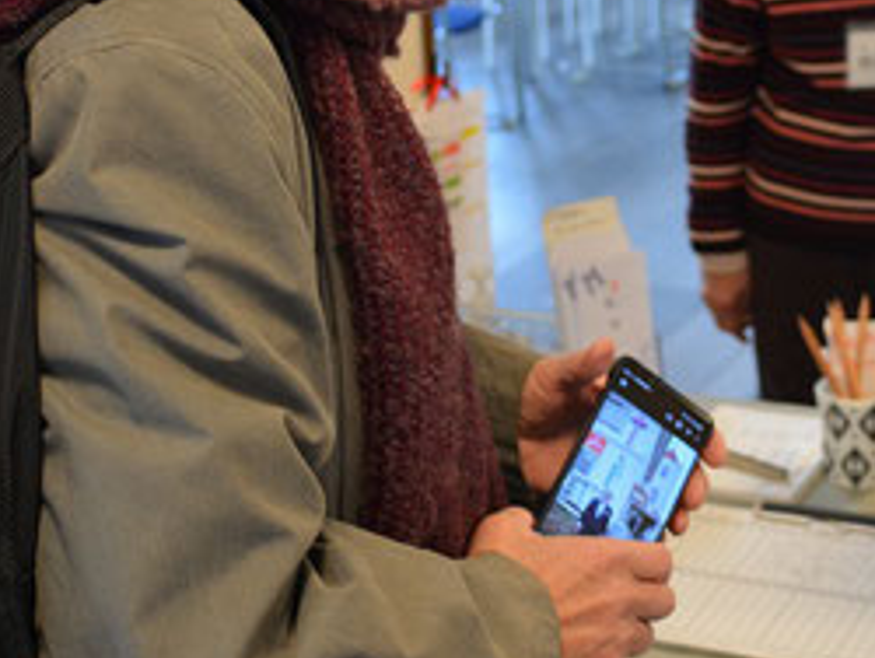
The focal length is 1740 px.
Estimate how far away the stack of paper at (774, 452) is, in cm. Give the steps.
Edges: (713, 474), (822, 474)
Actual span ≈ 11.4 cm
Span in the image = 822 − 713 = 109 px
Depth = focal length × actual span ÷ span in the image = 1740 × 11.4 ÷ 109 = 182.0 cm
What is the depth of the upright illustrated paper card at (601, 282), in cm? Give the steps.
Edges: (596, 198), (620, 355)
Actual span ≈ 20.1 cm
Span in the image = √((620 − 596)² + (355 − 198)²) = 159 px
Depth = focal length × actual span ÷ span in the image = 1740 × 20.1 ÷ 159 = 220.0 cm
